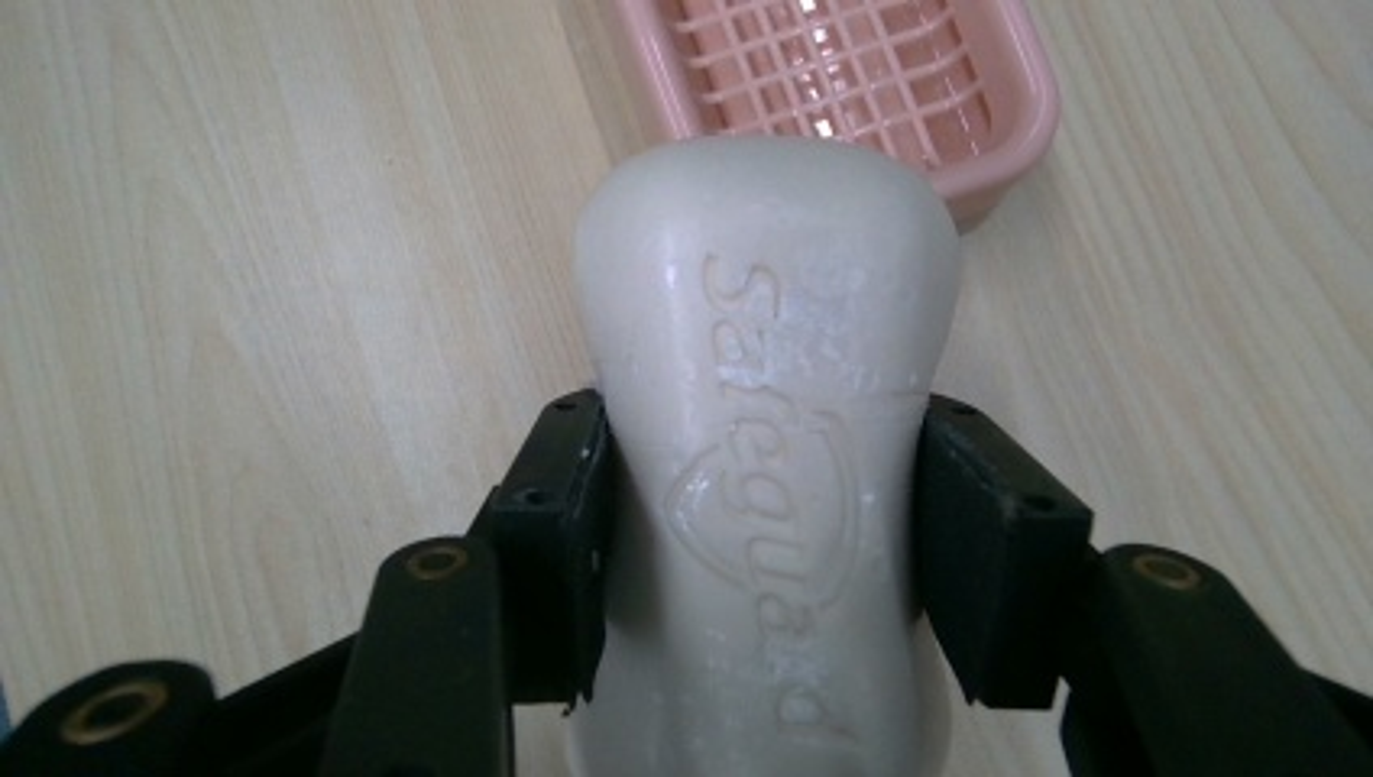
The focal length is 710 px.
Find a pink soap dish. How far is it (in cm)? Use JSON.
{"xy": [875, 76], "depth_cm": 17.2}
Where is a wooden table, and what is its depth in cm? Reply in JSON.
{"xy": [244, 244], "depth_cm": 18.3}
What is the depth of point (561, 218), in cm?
18.3
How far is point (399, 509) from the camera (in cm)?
17.6
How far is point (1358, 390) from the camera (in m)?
0.178
